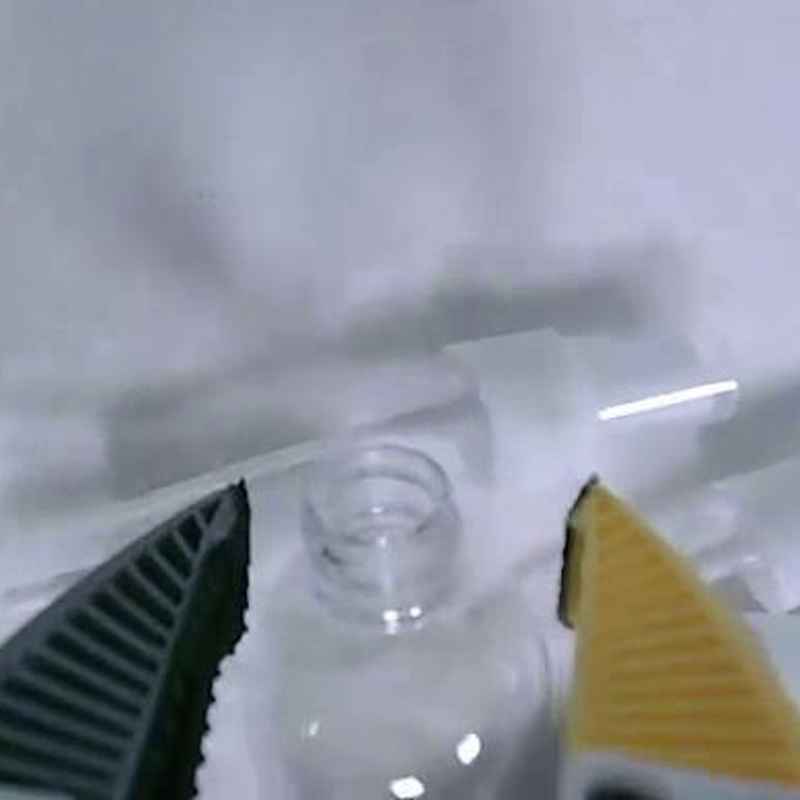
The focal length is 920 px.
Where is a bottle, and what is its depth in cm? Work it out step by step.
Pixel: (408, 698)
Opposite edges: (273, 631), (534, 616)
Span in pixels = √((534 − 273)² + (631 − 616)²) = 261 px
Physical span ≈ 5.0 cm
Distance from the camera = focal length × physical span / span in pixels = 920 × 5.0 / 261 = 17.6 cm
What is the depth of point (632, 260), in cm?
16.1
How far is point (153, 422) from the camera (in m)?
0.16
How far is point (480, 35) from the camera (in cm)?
14.6
